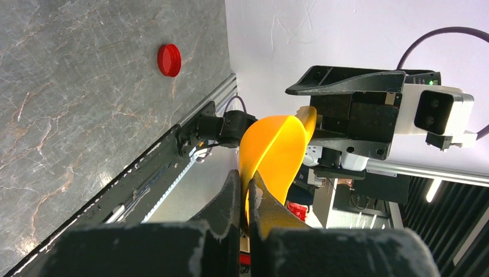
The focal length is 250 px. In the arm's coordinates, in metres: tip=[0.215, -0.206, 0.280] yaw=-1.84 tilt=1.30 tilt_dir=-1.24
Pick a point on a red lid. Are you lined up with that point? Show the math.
Red lid: pixel (168, 53)
Where the gripper would land if lowered vertically: left of the image
Offset right in the image ≈ 0.315 m
Offset up in the image ≈ 0.077 m
Image right, in the arm's axes = (cos(yaw), sin(yaw)) = (cos(-1.84), sin(-1.84)) = (-0.266, -0.964)
Image up, in the arm's axes = (-sin(yaw), cos(yaw)) = (0.964, -0.266)
Move = offset right * image right + offset up * image up = 0.315 * (-0.266, -0.964) + 0.077 * (0.964, -0.266) = (-0.010, -0.324) m
Target = tip + move = (0.215, -0.206) + (-0.010, -0.324) = (0.205, -0.530) m
Distance to move = sqrt((-0.010)^2 + (-0.324)^2) = 0.324 m
Lined up (within 0.02 m)? 0.324 >= 0.02, so no
